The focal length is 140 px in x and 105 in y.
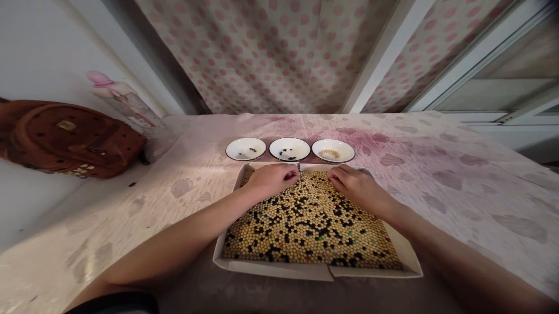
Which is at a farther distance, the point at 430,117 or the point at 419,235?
the point at 430,117

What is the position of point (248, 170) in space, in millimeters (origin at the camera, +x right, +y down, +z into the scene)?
(-66, 54, 361)

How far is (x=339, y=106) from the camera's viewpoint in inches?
27.21

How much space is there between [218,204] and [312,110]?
2.398 ft

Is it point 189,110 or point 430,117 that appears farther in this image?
point 189,110

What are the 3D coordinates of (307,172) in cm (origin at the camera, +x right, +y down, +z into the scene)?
(8.8, 5.8, 34.8)

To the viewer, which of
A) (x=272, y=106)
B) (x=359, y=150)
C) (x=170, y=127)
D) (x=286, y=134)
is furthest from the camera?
(x=272, y=106)

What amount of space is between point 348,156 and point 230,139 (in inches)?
14.71

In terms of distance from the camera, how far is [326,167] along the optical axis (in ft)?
1.11

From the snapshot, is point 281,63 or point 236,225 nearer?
point 236,225

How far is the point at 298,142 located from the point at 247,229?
1.027ft

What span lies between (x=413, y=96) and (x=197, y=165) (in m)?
0.96

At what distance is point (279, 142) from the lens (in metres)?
0.43

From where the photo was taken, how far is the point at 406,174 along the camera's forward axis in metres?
0.35

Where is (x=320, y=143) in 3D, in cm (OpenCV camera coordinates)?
(13.4, -4.3, 38.3)

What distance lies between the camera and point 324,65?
0.51m

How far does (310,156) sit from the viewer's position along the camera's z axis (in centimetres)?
38.4

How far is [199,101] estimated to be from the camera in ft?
2.15

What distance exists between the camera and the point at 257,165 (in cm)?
35.3

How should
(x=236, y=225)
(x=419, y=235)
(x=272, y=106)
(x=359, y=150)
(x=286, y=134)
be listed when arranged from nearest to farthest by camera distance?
1. (x=419, y=235)
2. (x=236, y=225)
3. (x=359, y=150)
4. (x=286, y=134)
5. (x=272, y=106)

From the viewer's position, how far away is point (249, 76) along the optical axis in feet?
1.83

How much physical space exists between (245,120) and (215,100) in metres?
0.28

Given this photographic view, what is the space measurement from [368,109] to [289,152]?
0.60m
